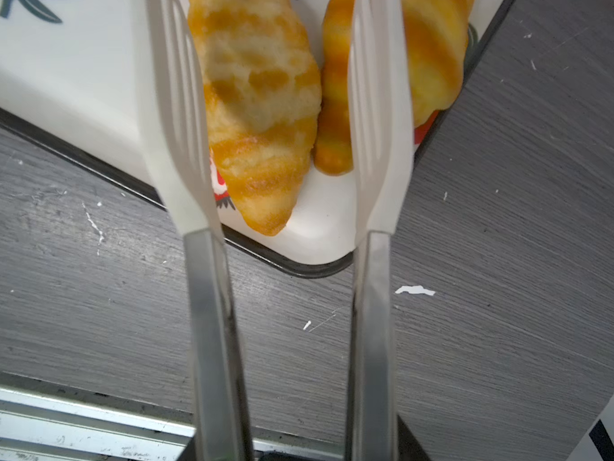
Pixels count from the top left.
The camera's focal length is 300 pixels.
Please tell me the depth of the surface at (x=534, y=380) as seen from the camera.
Around 292 millimetres.
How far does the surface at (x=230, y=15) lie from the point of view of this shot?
Around 135 millimetres.
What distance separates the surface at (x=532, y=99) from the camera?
Around 215 millimetres.
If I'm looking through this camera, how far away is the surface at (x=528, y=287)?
Around 259 millimetres.
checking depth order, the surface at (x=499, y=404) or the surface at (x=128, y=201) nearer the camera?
The surface at (x=128, y=201).
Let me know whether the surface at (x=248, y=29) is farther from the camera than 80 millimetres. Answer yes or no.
Yes.
